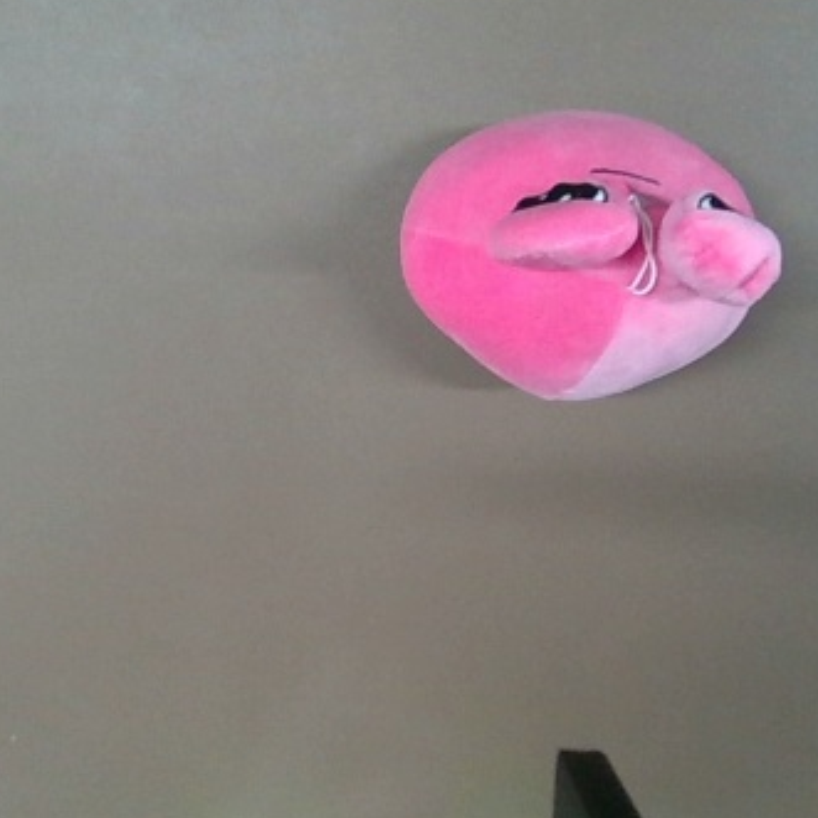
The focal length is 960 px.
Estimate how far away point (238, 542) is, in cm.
64.4
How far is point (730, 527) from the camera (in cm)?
59.7
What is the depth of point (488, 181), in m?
0.454
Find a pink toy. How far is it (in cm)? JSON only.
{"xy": [581, 245], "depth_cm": 38.5}
